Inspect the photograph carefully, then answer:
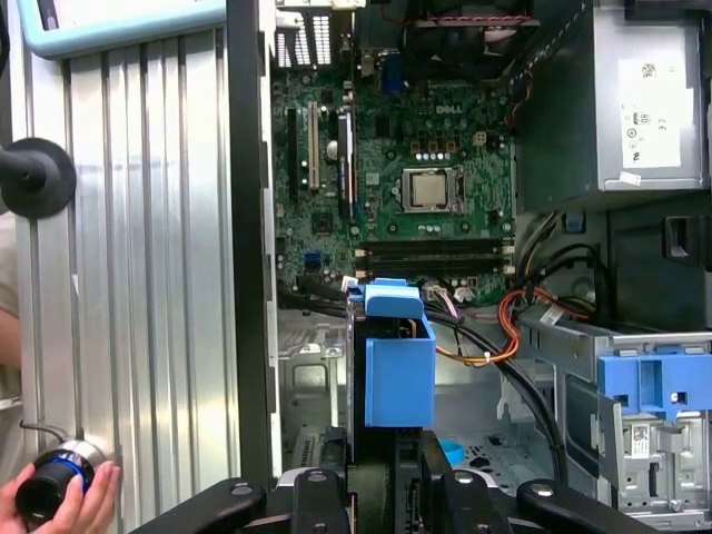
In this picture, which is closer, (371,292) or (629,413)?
(371,292)

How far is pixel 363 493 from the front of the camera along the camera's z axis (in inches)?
5.20

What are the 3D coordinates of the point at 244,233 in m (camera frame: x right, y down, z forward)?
(-0.074, -0.026, 0.291)

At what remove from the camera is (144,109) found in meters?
0.459

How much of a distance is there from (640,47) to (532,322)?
0.231 m

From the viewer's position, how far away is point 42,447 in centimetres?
45.3

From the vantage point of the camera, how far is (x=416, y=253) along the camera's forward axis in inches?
17.56

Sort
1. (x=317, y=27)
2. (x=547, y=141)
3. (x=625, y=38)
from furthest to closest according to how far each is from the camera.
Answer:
1. (x=547, y=141)
2. (x=317, y=27)
3. (x=625, y=38)

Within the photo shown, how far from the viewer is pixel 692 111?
1.032 ft

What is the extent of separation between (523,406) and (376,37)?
0.364m

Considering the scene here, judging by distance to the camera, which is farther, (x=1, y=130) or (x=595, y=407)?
(x=1, y=130)

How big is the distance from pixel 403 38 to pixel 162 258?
1.044ft

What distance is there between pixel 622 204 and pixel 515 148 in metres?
0.120

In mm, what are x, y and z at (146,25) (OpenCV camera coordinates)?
(-208, -245, 430)

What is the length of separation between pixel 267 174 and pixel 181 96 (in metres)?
0.237

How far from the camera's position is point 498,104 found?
45.3 centimetres

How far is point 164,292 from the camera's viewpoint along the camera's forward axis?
460 millimetres

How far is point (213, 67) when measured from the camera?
1.508ft

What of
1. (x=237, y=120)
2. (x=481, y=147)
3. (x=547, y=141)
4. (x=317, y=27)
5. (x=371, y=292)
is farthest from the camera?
(x=481, y=147)

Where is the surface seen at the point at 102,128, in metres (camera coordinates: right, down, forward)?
(-0.266, -0.151, 0.457)

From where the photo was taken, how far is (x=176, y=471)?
46.7 cm

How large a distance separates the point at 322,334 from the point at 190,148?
0.241 meters

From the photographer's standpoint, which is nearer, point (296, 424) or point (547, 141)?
point (547, 141)
